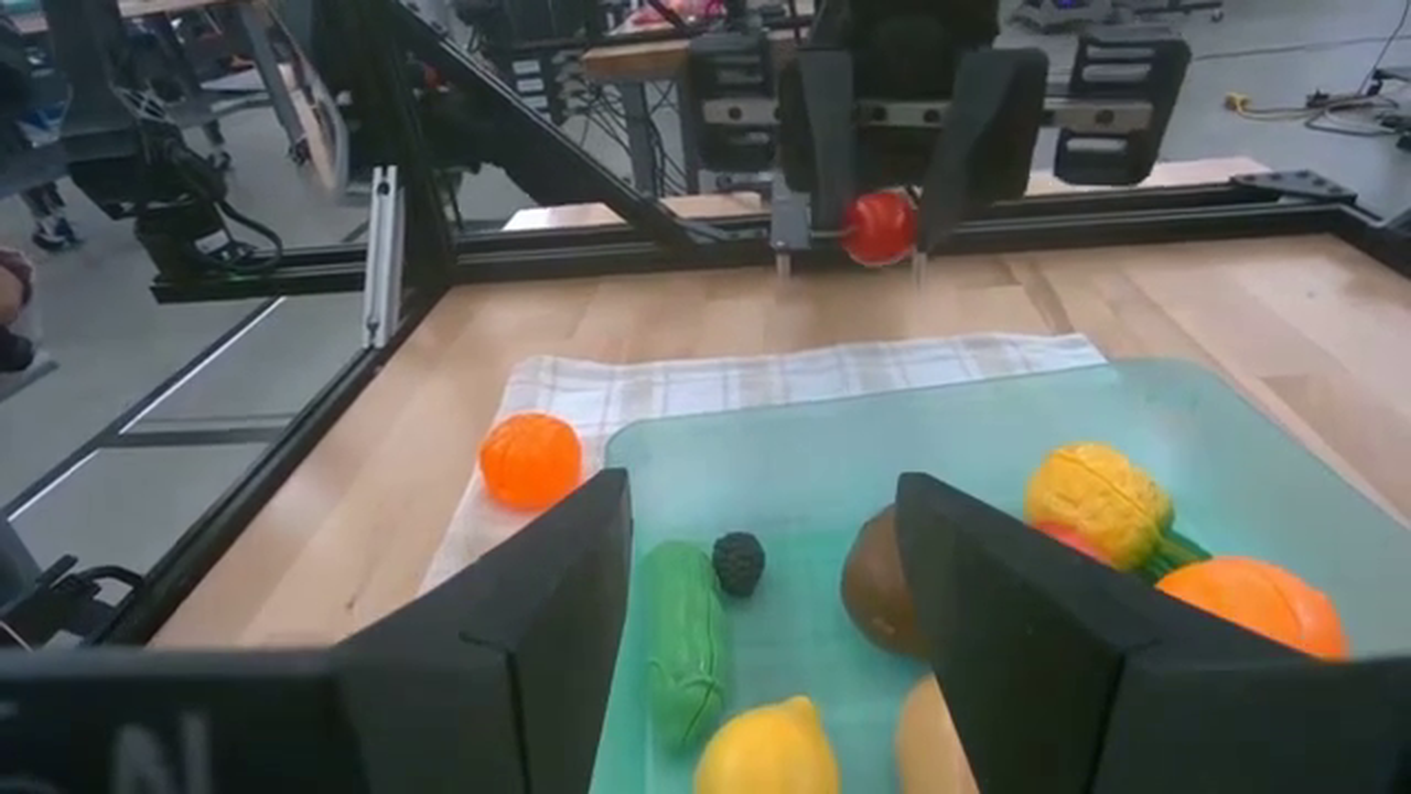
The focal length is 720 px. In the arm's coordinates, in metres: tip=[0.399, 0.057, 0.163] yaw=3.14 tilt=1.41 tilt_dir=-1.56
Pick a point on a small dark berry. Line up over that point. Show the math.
Small dark berry: pixel (737, 559)
Going straight down, the gripper lands: below the image
Error right in the image ≈ -0.011 m
Error up in the image ≈ 0.142 m
Image right, in the arm's axes = (cos(yaw), sin(yaw)) = (cos(3.14), sin(3.14)) = (-1.000, 0.002)
Image up, in the arm's axes = (-sin(yaw), cos(yaw)) = (-0.002, -1.000)
Move = error right × image right + error up × image up = -0.011 × (-1.000, 0.002) + 0.142 × (-0.002, -1.000) = (0.011, -0.142) m
Target = tip + move = (0.399, 0.057) + (0.011, -0.142) = (0.410, -0.085) m
Length of the move = √(0.011² + (-0.142)²) = 0.142 m
Lined up before moving (within 0.02 m)? 0.142 ≥ 0.02, so no
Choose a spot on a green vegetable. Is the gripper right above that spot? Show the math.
Green vegetable: pixel (688, 664)
Going straight down, the gripper lands: below the image
Error right in the image ≈ -0.031 m
Error up in the image ≈ 0.085 m
Image right, in the arm's axes = (cos(yaw), sin(yaw)) = (cos(3.14), sin(3.14)) = (-1.000, 0.002)
Image up, in the arm's axes = (-sin(yaw), cos(yaw)) = (-0.002, -1.000)
Move = error right × image right + error up × image up = -0.031 × (-1.000, 0.002) + 0.085 × (-0.002, -1.000) = (0.031, -0.085) m
Target = tip + move = (0.399, 0.057) + (0.031, -0.085) = (0.430, -0.028) m
Length of the move = √(0.031² + (-0.085)²) = 0.090 m
Lined up (within 0.02 m)? 0.090 ≥ 0.02, so no
